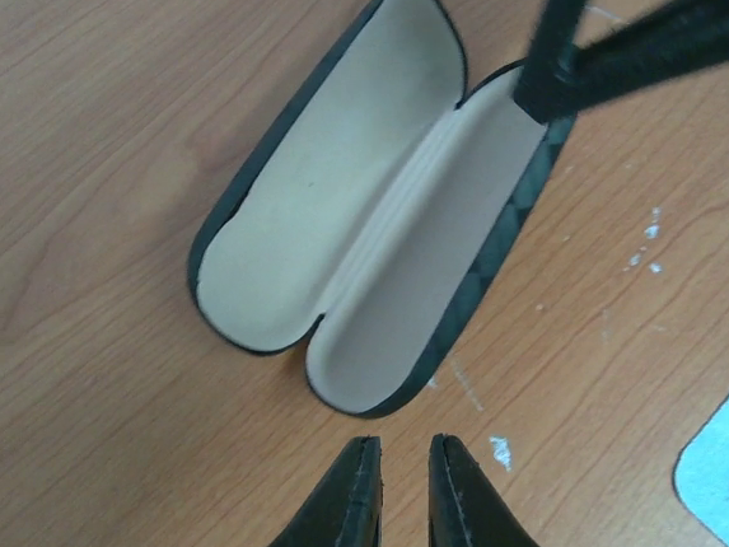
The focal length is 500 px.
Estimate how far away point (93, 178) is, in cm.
22.0
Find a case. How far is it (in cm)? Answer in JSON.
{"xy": [367, 225], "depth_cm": 20.6}
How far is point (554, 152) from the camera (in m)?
0.171
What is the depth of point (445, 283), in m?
0.163
